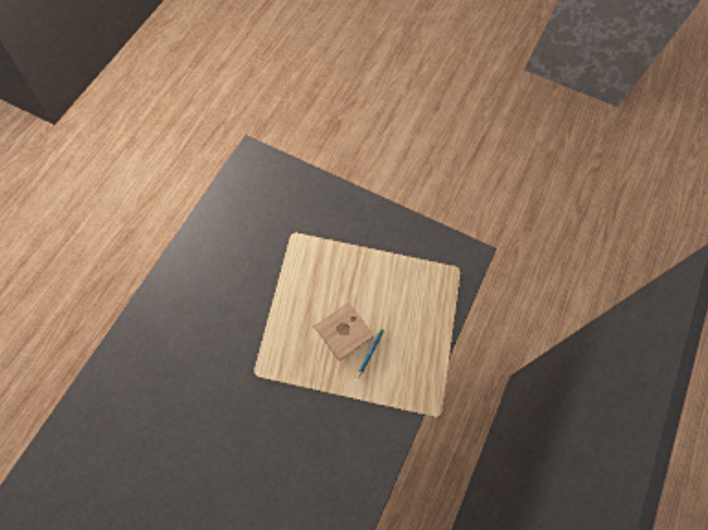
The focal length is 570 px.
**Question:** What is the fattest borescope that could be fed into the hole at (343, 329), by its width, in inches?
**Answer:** 1.1

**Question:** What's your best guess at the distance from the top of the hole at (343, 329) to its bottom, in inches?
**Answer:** 0.4

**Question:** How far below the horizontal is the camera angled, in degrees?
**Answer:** 66

